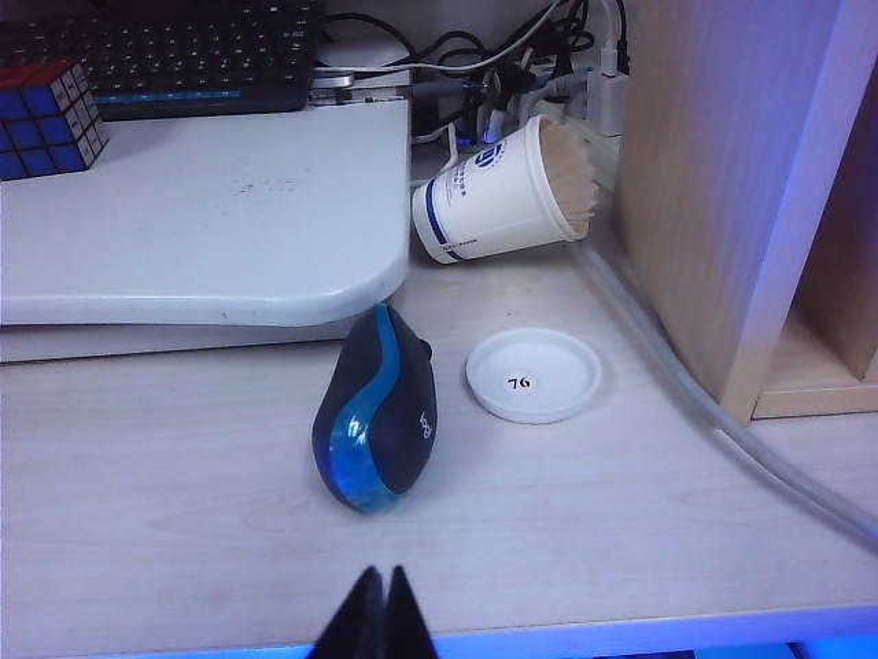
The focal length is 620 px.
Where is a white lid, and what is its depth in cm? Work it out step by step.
Pixel: (534, 375)
Endpoints: (465, 375), (602, 375)
Size in pixels = 602 − 465 = 137 px
Physical size ≈ 7.0 cm
Depth = focal length × physical size ÷ size in pixels = 620 × 7.0 ÷ 137 = 31.7 cm
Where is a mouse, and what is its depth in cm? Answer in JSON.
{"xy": [373, 413], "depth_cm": 24.4}
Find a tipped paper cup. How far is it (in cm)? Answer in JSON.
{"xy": [501, 206], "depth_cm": 35.9}
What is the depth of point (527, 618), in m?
0.227
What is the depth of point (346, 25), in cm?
63.2
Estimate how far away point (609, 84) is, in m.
0.465
